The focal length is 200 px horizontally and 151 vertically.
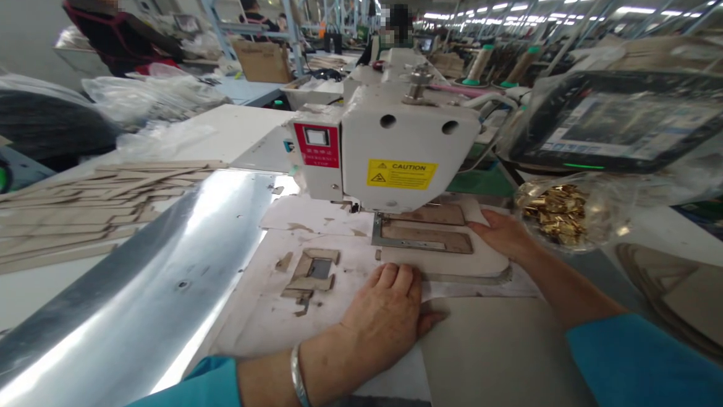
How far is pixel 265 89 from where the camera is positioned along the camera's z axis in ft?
4.341

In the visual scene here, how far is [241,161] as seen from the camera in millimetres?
530

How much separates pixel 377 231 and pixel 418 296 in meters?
0.131

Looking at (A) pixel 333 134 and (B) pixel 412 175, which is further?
(B) pixel 412 175

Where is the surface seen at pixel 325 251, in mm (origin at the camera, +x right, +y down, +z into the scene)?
(-57, 101, 310)

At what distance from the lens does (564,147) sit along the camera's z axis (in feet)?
0.888

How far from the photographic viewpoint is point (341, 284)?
10.84 inches

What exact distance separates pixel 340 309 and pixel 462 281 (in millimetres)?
183

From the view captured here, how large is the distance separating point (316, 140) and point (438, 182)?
12.5 centimetres

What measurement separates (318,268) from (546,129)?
1.300 feet

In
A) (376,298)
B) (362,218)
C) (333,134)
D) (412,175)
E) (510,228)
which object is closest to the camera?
(333,134)

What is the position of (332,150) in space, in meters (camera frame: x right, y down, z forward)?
(-0.026, -0.064, 0.181)

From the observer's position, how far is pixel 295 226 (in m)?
0.348

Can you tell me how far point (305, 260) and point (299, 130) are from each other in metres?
0.241

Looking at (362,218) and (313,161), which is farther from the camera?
(362,218)

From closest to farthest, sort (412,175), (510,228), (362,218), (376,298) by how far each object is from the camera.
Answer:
(412,175) → (376,298) → (510,228) → (362,218)

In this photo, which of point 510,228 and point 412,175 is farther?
point 510,228

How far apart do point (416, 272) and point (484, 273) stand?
0.117 metres

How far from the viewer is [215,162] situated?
52.3cm

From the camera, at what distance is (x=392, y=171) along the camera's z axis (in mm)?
188

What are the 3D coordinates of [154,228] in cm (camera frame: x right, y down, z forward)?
(-39.1, 6.2, 38.2)

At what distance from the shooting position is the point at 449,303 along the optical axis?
259 millimetres

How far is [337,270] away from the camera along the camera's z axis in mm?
292
